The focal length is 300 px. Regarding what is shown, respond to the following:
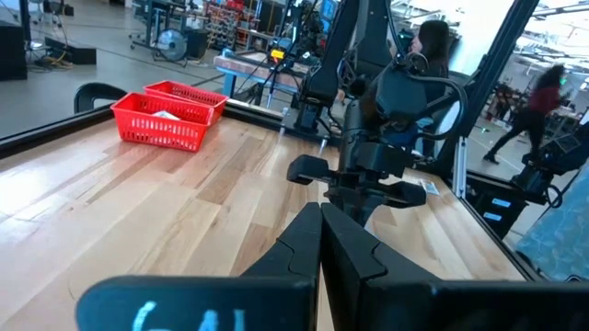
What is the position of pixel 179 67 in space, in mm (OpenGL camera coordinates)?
(-1600, 1392, -4070)

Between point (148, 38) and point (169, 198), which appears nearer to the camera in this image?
point (169, 198)

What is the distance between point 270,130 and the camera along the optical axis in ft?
2.469

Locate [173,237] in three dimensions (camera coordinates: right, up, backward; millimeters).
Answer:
(-136, -76, -327)

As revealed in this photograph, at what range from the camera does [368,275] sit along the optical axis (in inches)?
2.34

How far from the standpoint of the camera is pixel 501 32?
634mm

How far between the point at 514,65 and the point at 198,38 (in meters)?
3.756

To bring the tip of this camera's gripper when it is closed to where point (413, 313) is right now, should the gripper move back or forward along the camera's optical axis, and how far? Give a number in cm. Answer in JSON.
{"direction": "back", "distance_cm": 6.8}

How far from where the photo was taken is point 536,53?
3144 mm

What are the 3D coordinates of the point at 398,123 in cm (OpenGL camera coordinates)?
(11.9, 5.3, -34.5)

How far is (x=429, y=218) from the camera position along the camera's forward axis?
527mm

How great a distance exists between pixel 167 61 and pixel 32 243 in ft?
14.677

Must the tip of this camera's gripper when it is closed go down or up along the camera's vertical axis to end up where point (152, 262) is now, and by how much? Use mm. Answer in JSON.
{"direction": "down", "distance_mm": 72}

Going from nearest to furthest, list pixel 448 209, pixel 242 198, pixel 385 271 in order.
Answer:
1. pixel 385 271
2. pixel 242 198
3. pixel 448 209

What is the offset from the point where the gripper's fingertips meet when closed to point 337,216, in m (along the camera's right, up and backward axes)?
(0.002, 0.004, 0.018)

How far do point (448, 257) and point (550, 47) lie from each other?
12.658ft

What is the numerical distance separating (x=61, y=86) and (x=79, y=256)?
355.5cm

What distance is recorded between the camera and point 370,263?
64 millimetres

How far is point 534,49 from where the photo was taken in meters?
3.154

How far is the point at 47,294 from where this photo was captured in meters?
0.236

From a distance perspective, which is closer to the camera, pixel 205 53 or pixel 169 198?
pixel 169 198

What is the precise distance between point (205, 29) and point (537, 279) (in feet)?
13.788

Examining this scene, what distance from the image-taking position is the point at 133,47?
168.98 inches

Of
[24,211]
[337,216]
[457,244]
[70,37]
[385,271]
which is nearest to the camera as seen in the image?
[385,271]

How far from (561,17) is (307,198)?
399.9 centimetres

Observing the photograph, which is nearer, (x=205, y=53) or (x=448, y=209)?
(x=448, y=209)

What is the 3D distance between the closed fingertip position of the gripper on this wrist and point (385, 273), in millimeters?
51
